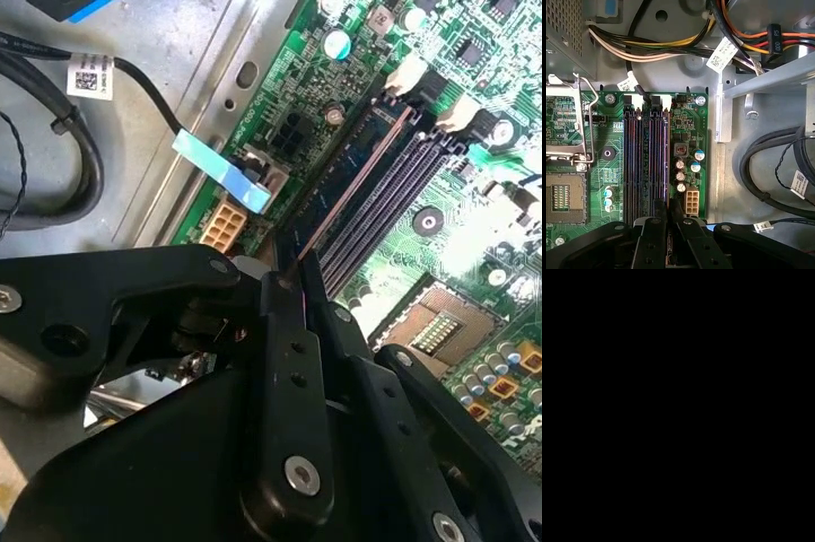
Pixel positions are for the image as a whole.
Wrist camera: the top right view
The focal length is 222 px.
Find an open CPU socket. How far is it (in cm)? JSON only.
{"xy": [558, 199], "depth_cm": 17.8}
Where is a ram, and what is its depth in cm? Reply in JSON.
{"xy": [665, 168], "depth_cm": 16.4}
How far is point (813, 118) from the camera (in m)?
0.14
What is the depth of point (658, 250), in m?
0.09
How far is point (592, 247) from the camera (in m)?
0.09
